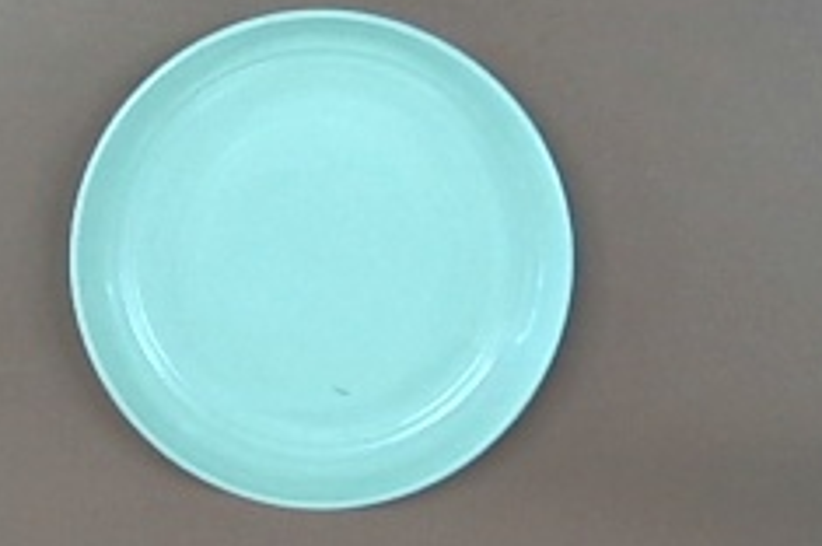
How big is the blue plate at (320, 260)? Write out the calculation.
Real span ≈ 19.8 cm
Edge pixels: (71, 259), (571, 259)
Apparent span = 571 − 71 = 500 px
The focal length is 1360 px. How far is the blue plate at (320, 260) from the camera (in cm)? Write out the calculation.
Distance = focal length × real span ÷ apparent span = 1360 × 19.8 ÷ 500 = 53.9 cm
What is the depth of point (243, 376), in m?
0.57
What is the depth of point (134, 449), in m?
0.58
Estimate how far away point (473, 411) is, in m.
0.56
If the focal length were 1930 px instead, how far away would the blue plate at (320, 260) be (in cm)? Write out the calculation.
Distance = focal length × real span ÷ apparent span = 1930 × 19.8 ÷ 500 = 76.4 cm
